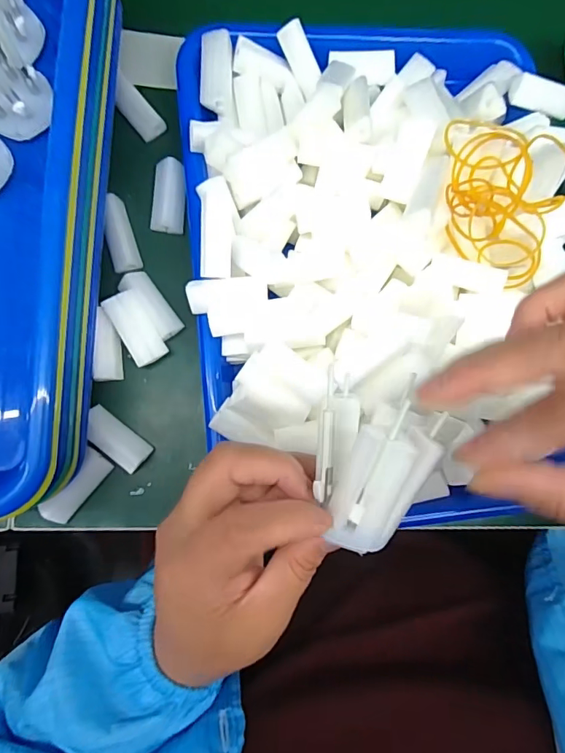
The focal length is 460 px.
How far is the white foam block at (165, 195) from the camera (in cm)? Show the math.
Opposite edges: (173, 157), (166, 233)
Real span ≈ 5.1 cm
Span in the image = √((173 - 166)² + (233 - 157)²) = 76 px
Distance = focal length × real span / span in the image = 460 × 5.1 / 76 = 30.9 cm
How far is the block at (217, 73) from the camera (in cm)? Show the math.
Opposite edges: (217, 29), (219, 119)
Real span ≈ 5.7 cm
Span in the image = √((219 - 217)² + (119 - 29)²) = 90 px
Distance = focal length × real span / span in the image = 460 × 5.7 / 90 = 29.1 cm
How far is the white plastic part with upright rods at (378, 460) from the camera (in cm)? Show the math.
Opposite edges: (418, 409), (332, 547)
Real span ≈ 6.7 cm
Span in the image = √((418 - 332)² + (547 - 409)²) = 163 px
Distance = focal length × real span / span in the image = 460 × 6.7 / 163 = 18.9 cm
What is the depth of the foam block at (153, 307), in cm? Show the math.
Opposite edges: (125, 274), (179, 333)
Real span ≈ 5.2 cm
Span in the image = √((179 - 125)² + (333 - 274)²) = 80 px
Distance = focal length × real span / span in the image = 460 × 5.2 / 80 = 29.9 cm
